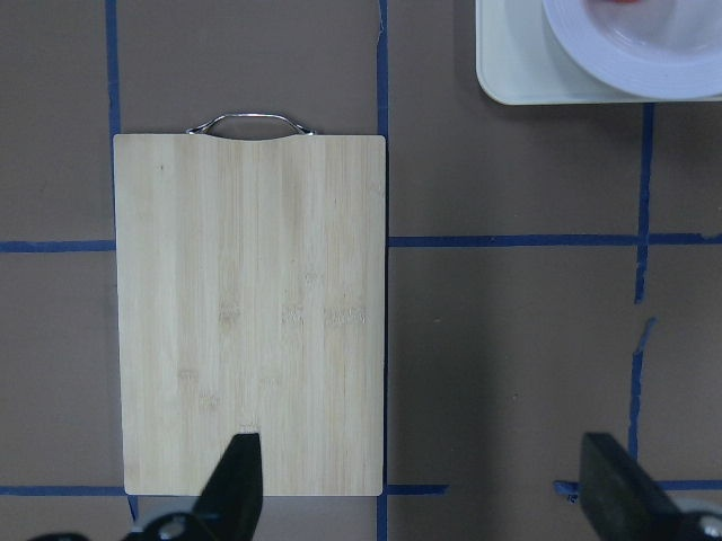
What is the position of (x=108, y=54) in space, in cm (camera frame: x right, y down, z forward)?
(-23.0, -19.7, 47.1)

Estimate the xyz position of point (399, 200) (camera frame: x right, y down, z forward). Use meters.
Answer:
(0.033, -0.067, 0.482)

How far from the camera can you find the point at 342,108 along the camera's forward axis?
1.557 feet

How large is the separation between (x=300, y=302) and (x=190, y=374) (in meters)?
0.123

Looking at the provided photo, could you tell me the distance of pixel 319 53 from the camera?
47.0cm

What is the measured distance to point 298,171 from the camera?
1.535 ft

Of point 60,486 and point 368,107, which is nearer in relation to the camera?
point 368,107

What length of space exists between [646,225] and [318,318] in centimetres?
31.3

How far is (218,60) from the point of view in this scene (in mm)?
471

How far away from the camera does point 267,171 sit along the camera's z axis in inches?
18.41

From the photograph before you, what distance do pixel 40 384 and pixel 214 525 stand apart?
481 millimetres

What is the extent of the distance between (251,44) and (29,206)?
0.832 ft

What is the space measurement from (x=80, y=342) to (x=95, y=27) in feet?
0.949

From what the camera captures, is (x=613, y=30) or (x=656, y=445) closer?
(x=613, y=30)

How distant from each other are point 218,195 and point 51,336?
21.2cm

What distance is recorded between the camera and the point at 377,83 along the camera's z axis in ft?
1.550

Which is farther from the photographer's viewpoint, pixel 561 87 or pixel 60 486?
pixel 60 486

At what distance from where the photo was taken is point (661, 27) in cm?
46.5

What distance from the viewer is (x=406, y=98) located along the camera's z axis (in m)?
0.474

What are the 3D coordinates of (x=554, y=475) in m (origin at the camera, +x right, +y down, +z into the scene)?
(0.183, 0.195, 0.503)

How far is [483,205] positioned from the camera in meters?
0.482
